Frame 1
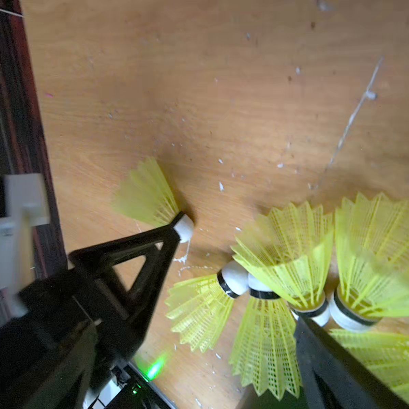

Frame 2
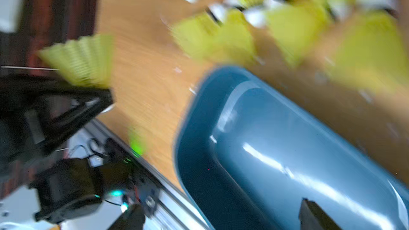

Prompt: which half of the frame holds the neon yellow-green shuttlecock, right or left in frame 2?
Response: right

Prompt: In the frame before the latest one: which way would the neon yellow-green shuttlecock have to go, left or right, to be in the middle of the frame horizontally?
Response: left

